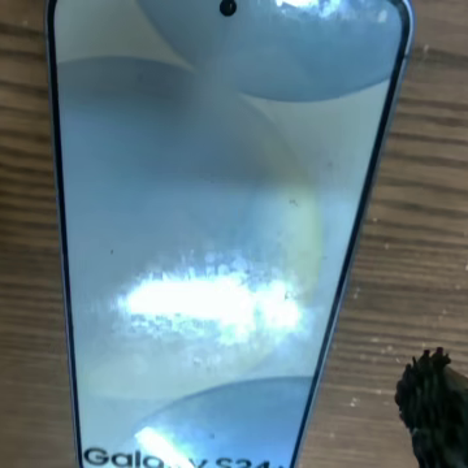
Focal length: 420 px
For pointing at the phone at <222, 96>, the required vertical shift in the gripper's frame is up.
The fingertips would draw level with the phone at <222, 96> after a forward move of 0.027 m.
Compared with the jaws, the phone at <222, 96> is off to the right.
